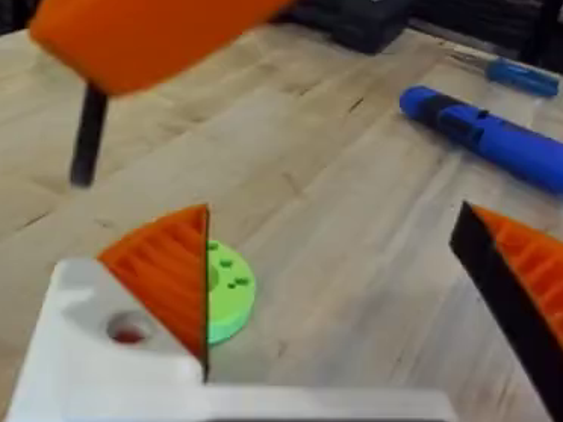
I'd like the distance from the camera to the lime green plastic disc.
14.5 inches, roughly.

